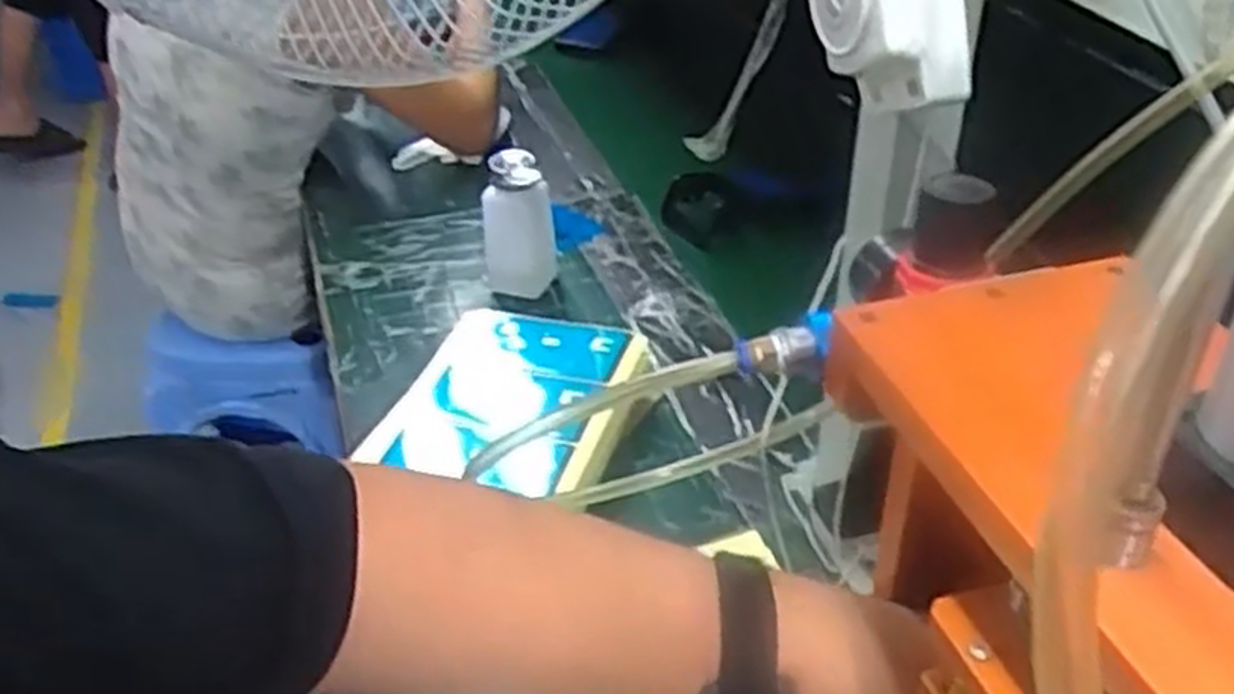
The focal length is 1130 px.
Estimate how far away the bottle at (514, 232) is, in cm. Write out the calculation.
Opposite edges: (514, 147), (525, 299)
Physical size: about 14.1 cm
Apparent size = sqrt((525 - 514)^2 + (299 - 147)^2) = 152 px
Depth = focal length * physical size / apparent size = 1130 * 14.1 / 152 = 104.8 cm
